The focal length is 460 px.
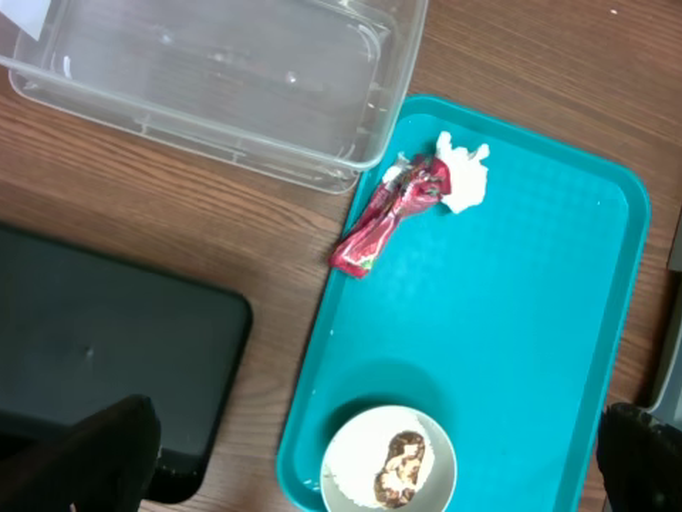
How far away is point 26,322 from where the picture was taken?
0.43m

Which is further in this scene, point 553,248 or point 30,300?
point 553,248

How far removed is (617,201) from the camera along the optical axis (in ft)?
1.55

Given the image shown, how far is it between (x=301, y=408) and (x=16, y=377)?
9.83 inches

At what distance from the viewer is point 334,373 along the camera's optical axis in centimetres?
44.5

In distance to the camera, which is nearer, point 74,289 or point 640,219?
point 74,289

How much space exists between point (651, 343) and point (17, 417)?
622 mm

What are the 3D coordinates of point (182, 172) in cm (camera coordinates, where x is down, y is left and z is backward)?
(-7.8, 14.7, -44.5)

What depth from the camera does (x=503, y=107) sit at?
1.545ft

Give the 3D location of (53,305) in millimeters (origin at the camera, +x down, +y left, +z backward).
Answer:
(44, 254, -429)

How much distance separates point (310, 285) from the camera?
44.9cm

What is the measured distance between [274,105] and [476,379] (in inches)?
13.18

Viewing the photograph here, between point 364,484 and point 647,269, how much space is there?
1.225 ft

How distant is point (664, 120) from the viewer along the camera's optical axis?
19.08 inches

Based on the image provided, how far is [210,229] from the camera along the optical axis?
0.45 meters

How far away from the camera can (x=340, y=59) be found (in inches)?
18.08

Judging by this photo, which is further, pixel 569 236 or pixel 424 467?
pixel 569 236
